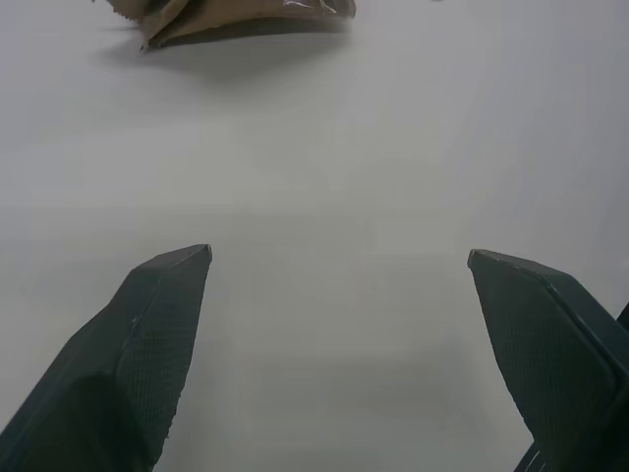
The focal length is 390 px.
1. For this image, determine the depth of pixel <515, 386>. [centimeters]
about 7.5 cm
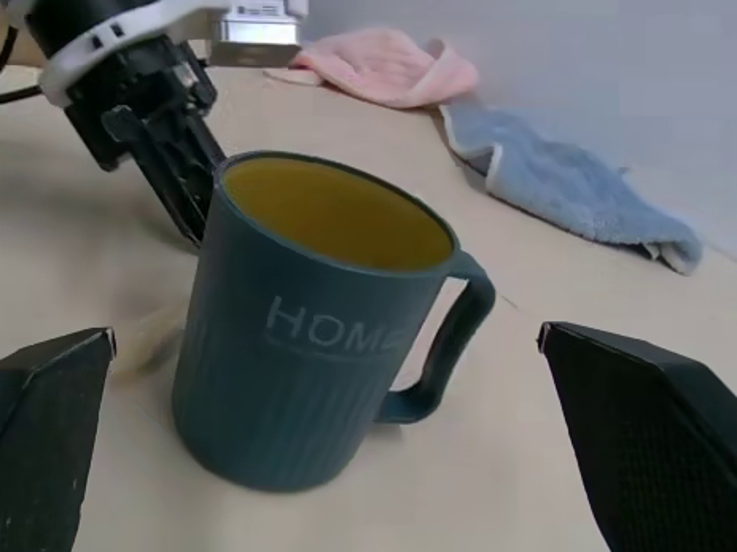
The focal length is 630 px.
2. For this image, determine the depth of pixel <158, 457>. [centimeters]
about 20.6 cm
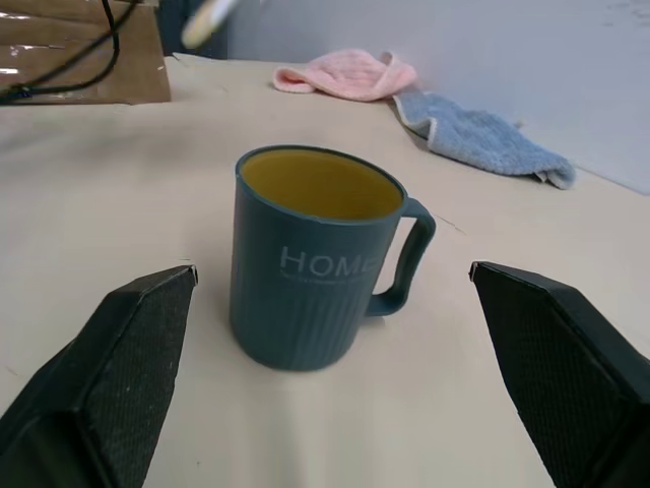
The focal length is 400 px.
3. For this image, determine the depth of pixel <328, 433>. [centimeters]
about 18.1 cm
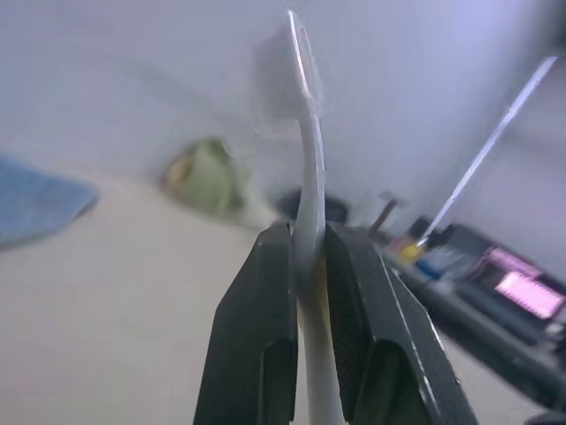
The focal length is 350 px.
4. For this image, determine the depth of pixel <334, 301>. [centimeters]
about 7.6 cm
